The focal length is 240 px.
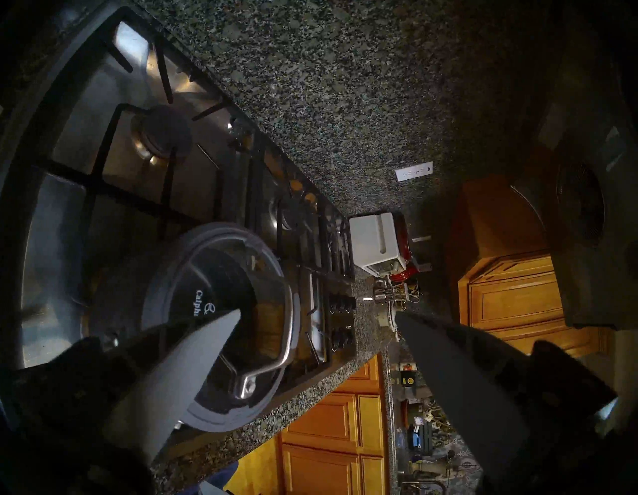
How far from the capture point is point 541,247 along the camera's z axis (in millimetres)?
663

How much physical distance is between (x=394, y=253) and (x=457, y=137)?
48.6cm

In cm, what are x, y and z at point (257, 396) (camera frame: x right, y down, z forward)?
(-4.6, 11.2, 17.4)

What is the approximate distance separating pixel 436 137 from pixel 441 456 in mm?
2648

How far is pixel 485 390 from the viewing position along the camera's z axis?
5.7 centimetres

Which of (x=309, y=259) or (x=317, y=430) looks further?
(x=317, y=430)

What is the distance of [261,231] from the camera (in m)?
0.40

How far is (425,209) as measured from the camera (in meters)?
1.04

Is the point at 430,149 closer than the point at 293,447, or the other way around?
the point at 430,149

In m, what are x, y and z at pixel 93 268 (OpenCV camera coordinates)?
(-0.187, 0.016, 0.172)

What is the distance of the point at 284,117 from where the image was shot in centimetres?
50.5

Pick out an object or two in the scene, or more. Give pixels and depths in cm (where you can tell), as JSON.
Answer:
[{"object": "lid", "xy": [229, 281]}, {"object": "loop handle", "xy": [272, 366], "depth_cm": 15.4}]

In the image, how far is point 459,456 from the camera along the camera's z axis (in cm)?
186.4

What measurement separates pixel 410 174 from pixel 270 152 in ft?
1.58

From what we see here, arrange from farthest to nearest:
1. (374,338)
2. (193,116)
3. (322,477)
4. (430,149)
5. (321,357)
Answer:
1. (322,477)
2. (374,338)
3. (430,149)
4. (321,357)
5. (193,116)

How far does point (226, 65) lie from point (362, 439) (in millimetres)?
1836

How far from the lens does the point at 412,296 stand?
189.8 centimetres

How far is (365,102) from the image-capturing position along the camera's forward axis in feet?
1.57
